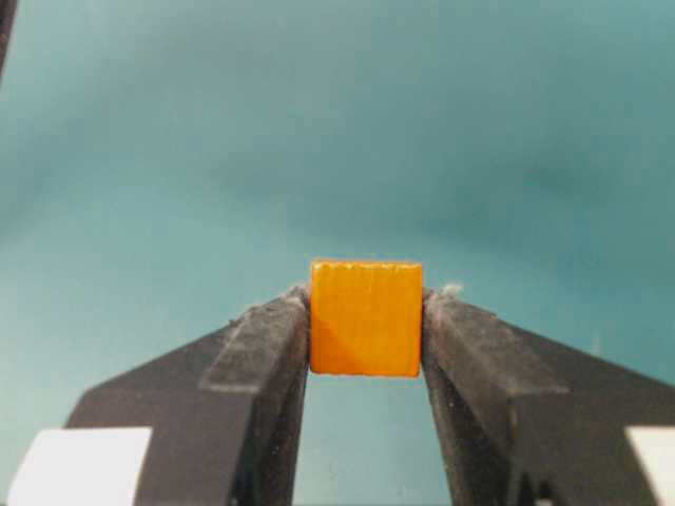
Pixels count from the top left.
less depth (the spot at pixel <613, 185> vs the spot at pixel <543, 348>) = spot at pixel <543, 348>
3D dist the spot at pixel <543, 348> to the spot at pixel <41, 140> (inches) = 6.6
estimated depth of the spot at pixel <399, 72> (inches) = 8.0
